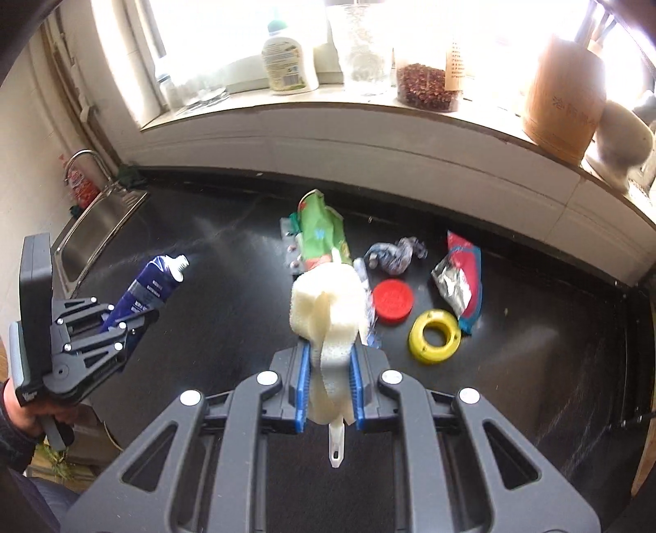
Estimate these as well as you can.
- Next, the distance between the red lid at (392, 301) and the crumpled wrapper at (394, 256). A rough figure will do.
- 5 cm
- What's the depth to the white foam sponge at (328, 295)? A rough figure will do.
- 10 cm
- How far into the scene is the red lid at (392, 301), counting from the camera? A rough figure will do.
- 28 cm
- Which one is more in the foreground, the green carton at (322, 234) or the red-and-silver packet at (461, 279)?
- The red-and-silver packet
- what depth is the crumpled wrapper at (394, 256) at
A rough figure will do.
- 30 cm
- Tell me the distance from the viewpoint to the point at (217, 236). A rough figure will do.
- 40 cm
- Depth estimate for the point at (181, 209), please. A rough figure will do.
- 47 cm
